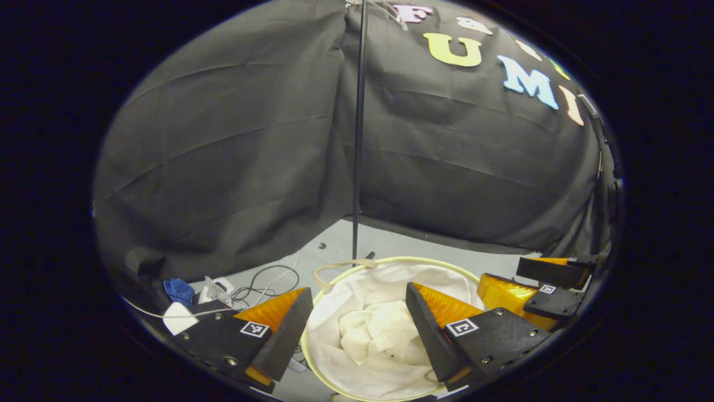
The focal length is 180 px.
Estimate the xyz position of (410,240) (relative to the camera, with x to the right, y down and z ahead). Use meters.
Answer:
(0.329, 0.247, 1.020)

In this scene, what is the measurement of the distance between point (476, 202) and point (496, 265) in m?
0.498

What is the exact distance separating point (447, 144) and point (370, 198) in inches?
22.14

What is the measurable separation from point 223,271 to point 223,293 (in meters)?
0.157

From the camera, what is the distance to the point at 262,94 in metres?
0.519

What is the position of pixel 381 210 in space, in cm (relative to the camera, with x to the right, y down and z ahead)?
(15.8, 3.8, 109.1)

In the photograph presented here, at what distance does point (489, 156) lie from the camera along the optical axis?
25.48 inches

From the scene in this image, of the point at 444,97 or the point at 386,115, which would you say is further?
the point at 386,115

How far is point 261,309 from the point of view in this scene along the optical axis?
9.4 cm

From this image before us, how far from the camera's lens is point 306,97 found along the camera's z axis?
0.670 metres

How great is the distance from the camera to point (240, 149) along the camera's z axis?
0.595 metres

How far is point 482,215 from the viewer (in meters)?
0.831

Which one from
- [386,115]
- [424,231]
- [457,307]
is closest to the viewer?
[457,307]

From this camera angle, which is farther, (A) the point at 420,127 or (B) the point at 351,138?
(B) the point at 351,138

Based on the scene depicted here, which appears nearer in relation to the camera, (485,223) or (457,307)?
(457,307)

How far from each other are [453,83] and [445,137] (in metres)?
0.309

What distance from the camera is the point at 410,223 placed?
1071 mm

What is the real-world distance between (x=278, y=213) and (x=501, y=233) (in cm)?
133.4

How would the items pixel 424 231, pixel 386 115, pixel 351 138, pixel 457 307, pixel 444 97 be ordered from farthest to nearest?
pixel 424 231 → pixel 351 138 → pixel 386 115 → pixel 444 97 → pixel 457 307

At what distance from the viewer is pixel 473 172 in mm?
720

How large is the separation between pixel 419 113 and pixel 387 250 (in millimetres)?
823

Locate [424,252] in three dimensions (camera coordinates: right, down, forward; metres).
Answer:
(0.398, 0.315, 0.947)

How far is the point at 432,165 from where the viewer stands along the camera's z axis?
791mm
